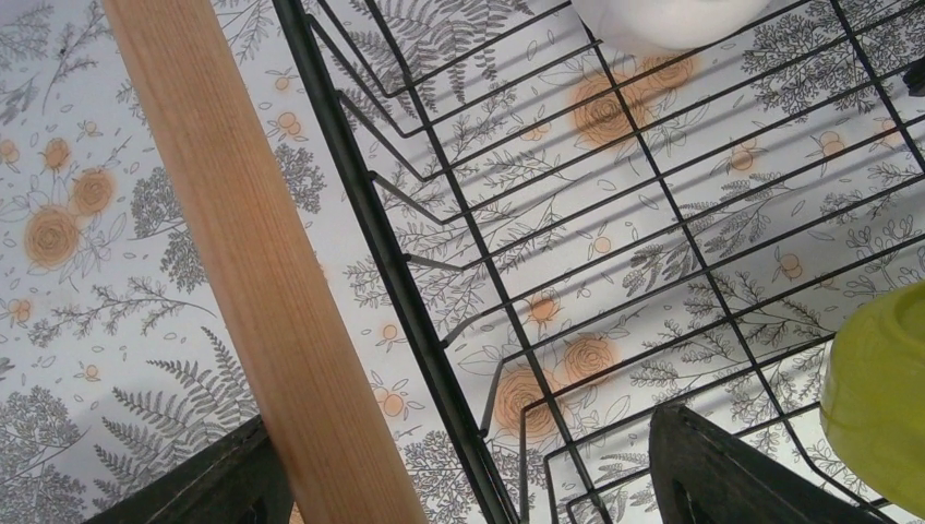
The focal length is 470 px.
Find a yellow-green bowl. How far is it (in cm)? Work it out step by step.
Location: (875, 377)
Edges: (873, 300), (873, 488)
Apparent size = 488 - 300 = 188 px
Real size ~ 7.1 cm
Distance = focal length * real size / apparent size = 470 * 7.1 / 188 = 17.8 cm
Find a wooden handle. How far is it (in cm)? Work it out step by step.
Location: (307, 377)
Edges: (210, 284), (309, 242)
Apparent size = sqrt((309 - 210)**2 + (284 - 242)**2) = 108 px
Real size ~ 1.8 cm
Distance = focal length * real size / apparent size = 470 * 1.8 / 108 = 7.8 cm
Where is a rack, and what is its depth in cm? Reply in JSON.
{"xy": [441, 163], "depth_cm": 27.8}
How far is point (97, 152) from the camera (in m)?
0.309
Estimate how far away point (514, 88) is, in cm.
27.7
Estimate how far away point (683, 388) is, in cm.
25.6
